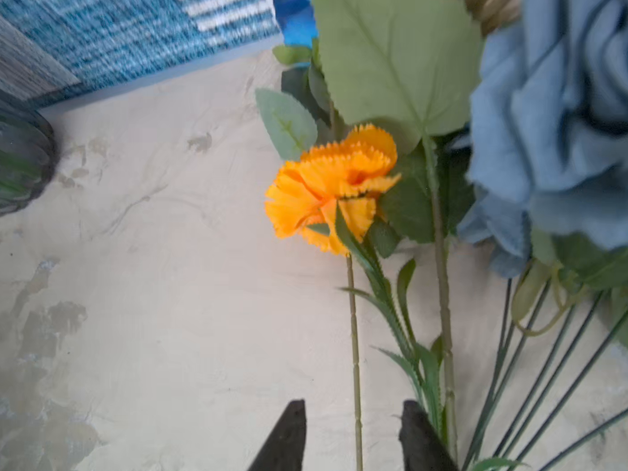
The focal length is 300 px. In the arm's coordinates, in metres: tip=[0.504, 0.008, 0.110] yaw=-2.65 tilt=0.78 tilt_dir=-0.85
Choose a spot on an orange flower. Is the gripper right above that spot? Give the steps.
Orange flower: at (336, 184)
Going straight down, the gripper lands at: (383, 385)
Gap right in the image ~ -0.005 m
Gap up in the image ~ 0.078 m
Image right, in the arm's axes = (cos(yaw), sin(yaw)) = (cos(-2.65), sin(-2.65)) = (-0.882, -0.472)
Image up, in the arm's axes = (-sin(yaw), cos(yaw)) = (0.472, -0.882)
Move = gap right * image right + gap up * image up = -0.005 * (-0.882, -0.472) + 0.078 * (0.472, -0.882) = (0.041, -0.066) m
New position = tip + move = (0.504, 0.008) + (0.041, -0.066) = (0.545, -0.058) m
Length of the move = sqrt(0.041**2 + (-0.066)**2) = 0.078 m
Lined up (within 0.02 m)? 0.078 >= 0.02, so no
